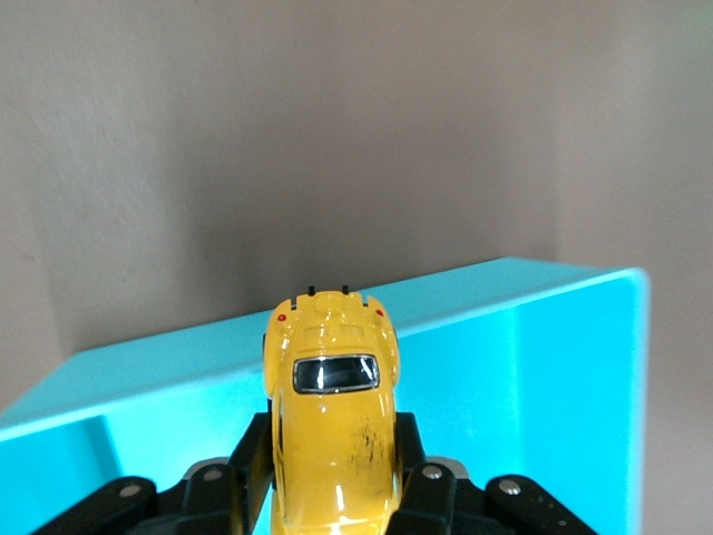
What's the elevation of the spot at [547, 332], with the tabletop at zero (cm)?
3 cm
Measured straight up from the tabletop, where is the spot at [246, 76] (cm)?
0 cm
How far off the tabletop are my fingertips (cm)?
12 cm
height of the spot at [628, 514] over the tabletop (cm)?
9 cm
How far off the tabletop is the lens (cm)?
27 cm
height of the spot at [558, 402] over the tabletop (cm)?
4 cm
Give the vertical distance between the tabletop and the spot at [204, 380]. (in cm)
10 cm
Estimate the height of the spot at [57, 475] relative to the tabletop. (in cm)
4 cm
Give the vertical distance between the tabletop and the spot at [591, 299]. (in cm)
7 cm
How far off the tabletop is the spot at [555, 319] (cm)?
4 cm
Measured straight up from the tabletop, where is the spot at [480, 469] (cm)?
0 cm
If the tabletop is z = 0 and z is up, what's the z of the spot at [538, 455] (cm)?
2 cm
